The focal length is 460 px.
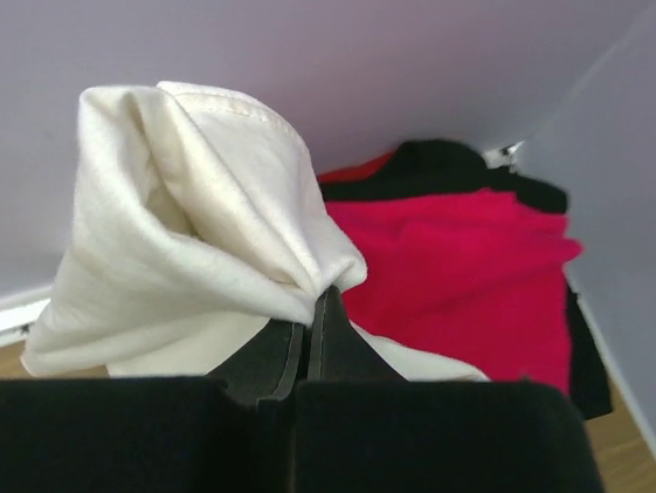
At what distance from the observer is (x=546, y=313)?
12.97 inches

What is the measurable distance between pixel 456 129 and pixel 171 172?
29.3 centimetres

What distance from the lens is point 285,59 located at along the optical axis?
22.7 cm

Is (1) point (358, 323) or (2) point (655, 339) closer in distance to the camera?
(1) point (358, 323)

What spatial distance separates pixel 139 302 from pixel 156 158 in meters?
0.050

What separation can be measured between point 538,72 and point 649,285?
0.659 feet

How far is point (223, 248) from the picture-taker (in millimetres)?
153

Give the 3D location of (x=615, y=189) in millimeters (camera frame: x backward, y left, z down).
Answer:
(-380, -243, -48)

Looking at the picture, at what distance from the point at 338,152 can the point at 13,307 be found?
0.284 metres

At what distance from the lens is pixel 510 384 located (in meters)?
0.033

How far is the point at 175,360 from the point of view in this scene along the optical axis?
0.543 ft

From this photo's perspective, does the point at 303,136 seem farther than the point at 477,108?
No

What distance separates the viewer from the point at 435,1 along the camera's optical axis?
0.739 ft

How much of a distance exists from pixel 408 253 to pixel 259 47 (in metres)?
0.164

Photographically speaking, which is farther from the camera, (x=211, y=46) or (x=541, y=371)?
(x=541, y=371)

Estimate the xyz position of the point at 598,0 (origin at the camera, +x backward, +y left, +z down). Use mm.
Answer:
(-275, -167, -151)

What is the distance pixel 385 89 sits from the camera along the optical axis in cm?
28.6

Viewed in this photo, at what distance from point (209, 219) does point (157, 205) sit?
1.9 cm

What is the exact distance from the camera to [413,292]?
12.08 inches

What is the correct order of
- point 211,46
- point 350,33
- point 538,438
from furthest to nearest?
point 350,33
point 211,46
point 538,438

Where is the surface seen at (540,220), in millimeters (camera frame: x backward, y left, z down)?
(-332, -156, -19)

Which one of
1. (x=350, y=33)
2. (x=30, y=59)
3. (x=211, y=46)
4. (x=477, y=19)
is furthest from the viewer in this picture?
(x=477, y=19)

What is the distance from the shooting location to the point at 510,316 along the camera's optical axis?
32.0 centimetres
